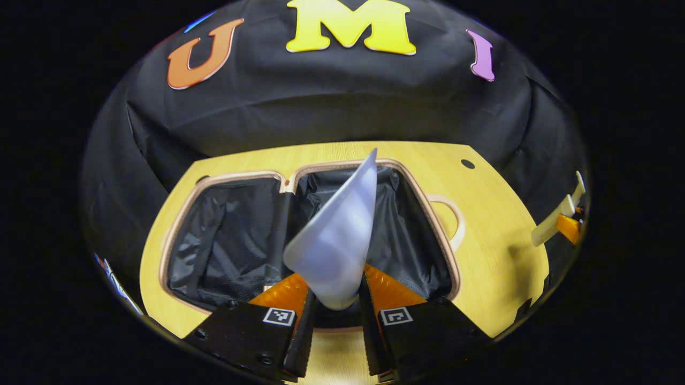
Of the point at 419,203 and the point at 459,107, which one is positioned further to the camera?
the point at 459,107

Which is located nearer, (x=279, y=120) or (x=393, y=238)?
(x=393, y=238)

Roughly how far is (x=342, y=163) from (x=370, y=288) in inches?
10.19

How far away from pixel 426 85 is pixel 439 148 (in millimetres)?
248

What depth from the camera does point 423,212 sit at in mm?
242

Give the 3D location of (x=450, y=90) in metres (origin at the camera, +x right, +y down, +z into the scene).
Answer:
(0.333, -0.363, 0.340)

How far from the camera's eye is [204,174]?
0.388 meters

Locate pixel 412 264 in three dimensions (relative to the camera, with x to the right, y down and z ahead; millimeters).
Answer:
(109, 121, 223)

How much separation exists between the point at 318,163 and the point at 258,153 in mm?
268

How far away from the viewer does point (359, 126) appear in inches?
17.62

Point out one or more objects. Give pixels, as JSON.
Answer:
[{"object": "tube", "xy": [334, 246]}]

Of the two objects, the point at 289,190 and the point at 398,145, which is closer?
the point at 289,190

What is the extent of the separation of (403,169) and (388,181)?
4.7 centimetres

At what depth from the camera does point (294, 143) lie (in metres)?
0.471

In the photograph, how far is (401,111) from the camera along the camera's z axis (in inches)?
16.22

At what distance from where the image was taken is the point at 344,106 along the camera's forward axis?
0.393m

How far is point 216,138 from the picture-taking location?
0.400m

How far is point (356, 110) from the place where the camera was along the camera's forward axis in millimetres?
405
